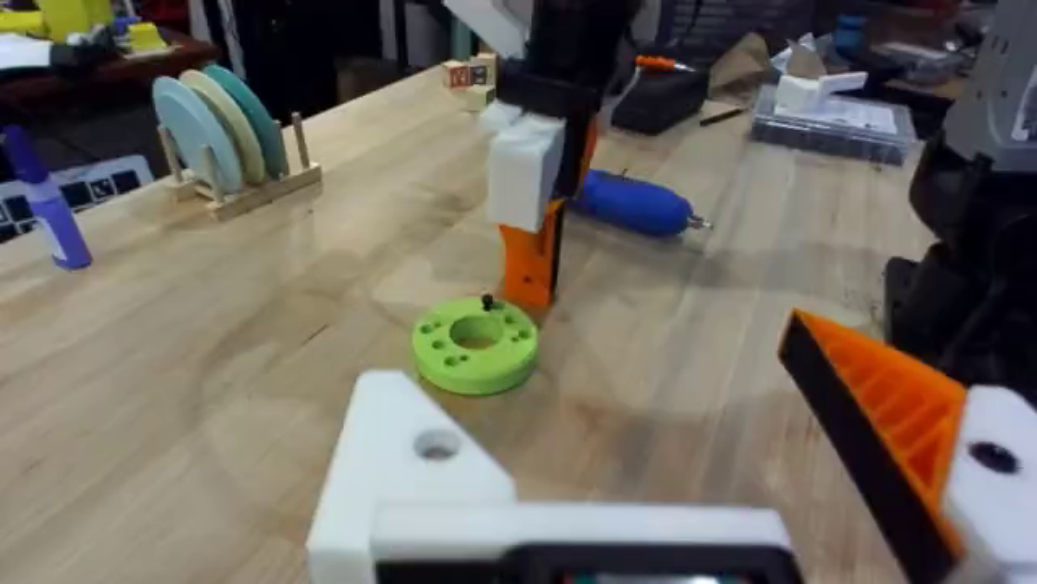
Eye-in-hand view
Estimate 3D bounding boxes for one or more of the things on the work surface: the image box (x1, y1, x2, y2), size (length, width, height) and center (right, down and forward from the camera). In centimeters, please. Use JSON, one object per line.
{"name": "green plastic ring", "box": [412, 297, 538, 396], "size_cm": [8.5, 7.9, 2.1], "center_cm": [-3.0, 4.2, 41.1]}

